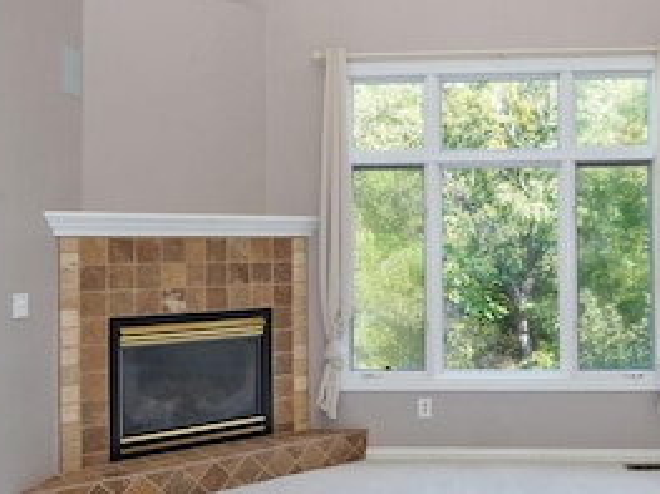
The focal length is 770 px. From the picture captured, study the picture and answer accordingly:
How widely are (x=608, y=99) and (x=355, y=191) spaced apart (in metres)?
1.69

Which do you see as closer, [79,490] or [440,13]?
[79,490]

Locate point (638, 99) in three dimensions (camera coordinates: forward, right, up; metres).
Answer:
(4.53, 1.92, 0.92)

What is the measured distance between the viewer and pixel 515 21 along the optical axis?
458 cm

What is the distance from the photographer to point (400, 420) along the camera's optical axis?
478 cm

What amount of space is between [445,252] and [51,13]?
2.54 metres

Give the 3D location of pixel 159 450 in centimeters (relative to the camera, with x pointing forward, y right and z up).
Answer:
(445, -90, -110)

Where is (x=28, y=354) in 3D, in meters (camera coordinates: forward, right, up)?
(3.99, -1.41, -0.51)

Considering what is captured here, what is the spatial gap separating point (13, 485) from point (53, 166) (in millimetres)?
1535

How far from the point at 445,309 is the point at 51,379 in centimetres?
223

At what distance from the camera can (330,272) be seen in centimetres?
477

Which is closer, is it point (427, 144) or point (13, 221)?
point (13, 221)

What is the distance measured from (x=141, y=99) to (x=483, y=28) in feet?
6.68

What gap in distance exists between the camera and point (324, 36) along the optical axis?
15.8 ft

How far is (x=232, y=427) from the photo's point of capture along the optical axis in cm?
469

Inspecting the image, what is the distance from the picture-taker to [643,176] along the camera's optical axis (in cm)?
453

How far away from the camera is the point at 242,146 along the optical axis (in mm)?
4802

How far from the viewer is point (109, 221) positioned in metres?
4.26

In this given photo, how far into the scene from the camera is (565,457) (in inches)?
178

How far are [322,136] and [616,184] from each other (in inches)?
72.3

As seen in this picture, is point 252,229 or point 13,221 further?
point 252,229
